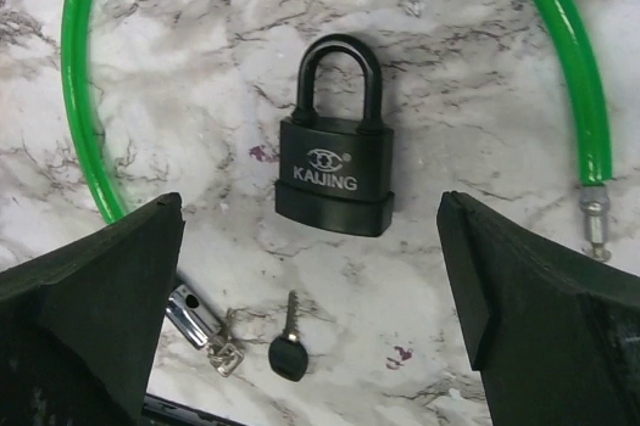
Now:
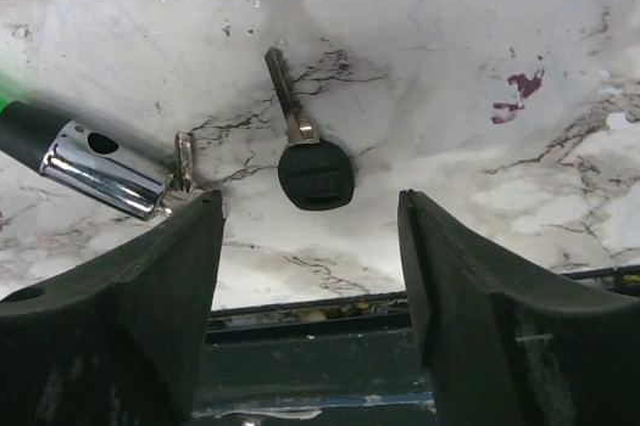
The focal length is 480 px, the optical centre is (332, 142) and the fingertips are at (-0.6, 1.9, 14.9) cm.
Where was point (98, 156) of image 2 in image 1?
[188, 308]
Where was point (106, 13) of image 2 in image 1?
[214, 245]
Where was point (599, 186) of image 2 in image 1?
out of view
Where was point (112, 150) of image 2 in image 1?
[195, 306]
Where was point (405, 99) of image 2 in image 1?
[342, 336]
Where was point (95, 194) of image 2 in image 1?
[180, 327]
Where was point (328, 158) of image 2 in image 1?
[295, 351]
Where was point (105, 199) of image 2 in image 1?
[183, 331]
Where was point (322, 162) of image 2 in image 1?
[292, 351]
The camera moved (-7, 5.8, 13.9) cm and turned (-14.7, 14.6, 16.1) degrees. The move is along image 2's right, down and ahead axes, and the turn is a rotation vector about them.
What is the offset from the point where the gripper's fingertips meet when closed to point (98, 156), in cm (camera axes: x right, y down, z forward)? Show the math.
In image 1: (188, 308)
Lens distortion: small
Without the rotation = (188, 308) rotated by (14.7, -14.6, -16.1) degrees = (96, 241)
Shift in y = 241 - 156 = 85 px
Pixels from centre = 241 - 142 = 99 px
Depth = (focal length * move down - pixels from centre * move ahead) / shift = (480 * 5.8 - 99 * 13.9) / 85 = (2784 - 1376.1) / 85 = 1407.9 / 85 = 16.6 cm
Right of the camera = (x - centre x) * depth / focal length = (98 - 332) * 16.6 / 480 = -8.1 cm
Down from the camera = (y - centre y) * depth / focal length = (156 - 142) * 16.6 / 480 = 0.5 cm
Offset = (right, down, depth) - fingertips = (-8.1, 0.5, 16.6) - (-0.6, 1.9, 14.9) = (-7.5, -1.4, 1.7) cm
Would the fingertips close on that exact spot? no
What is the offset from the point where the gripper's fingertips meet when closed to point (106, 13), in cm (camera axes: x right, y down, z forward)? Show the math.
In image 1: (214, 245)
Lens distortion: small
Without the rotation = (214, 245) rotated by (14.7, -14.6, -16.1) degrees = (99, 173)
Shift in y = 173 - 13 = 160 px
Pixels from centre = 173 - 142 = 31 px
Depth = (focal length * move down - pixels from centre * move ahead) / shift = (480 * 5.8 - 31 * 13.9) / 160 = (2784 - 430.9) / 160 = 2353.1 / 160 = 14.7 cm
Right of the camera = (x - centre x) * depth / focal length = (106 - 332) * 14.7 / 480 = -6.9 cm
Down from the camera = (y - centre y) * depth / focal length = (13 - 142) * 14.7 / 480 = -4.0 cm
Offset = (right, down, depth) - fingertips = (-6.9, -4.0, 14.7) - (-0.6, 1.9, 14.9) = (-6.3, -5.9, -0.2) cm
Would the fingertips close on that exact spot? no
